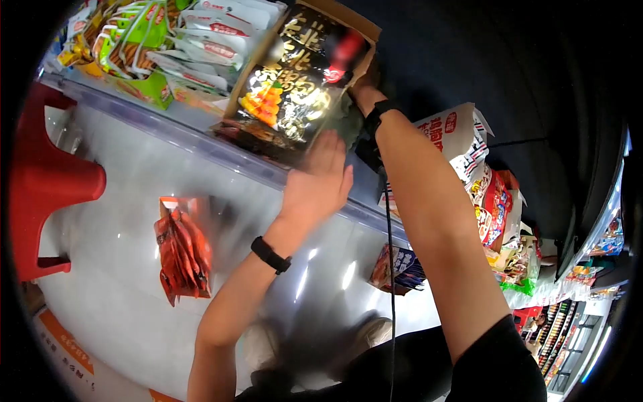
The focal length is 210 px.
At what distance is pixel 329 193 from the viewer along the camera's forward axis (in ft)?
0.979

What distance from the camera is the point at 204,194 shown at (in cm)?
41.8

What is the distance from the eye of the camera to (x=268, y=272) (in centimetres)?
27.9

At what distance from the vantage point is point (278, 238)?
0.288 meters

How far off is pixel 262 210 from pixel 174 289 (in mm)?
254

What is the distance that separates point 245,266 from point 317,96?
0.807 ft

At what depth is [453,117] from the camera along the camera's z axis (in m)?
0.283

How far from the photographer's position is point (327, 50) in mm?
210

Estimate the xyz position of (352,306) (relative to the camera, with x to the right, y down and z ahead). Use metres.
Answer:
(0.085, 0.306, 0.548)

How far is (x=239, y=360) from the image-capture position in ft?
1.250

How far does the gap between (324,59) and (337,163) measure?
15.4 cm

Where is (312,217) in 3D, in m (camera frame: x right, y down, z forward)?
(-0.017, 0.022, 0.300)

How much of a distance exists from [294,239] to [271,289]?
251mm

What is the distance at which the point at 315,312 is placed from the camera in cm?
50.8

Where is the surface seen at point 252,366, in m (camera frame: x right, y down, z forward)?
(-0.183, 0.421, 0.377)

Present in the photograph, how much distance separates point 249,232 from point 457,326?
423 millimetres

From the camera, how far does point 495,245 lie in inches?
17.07
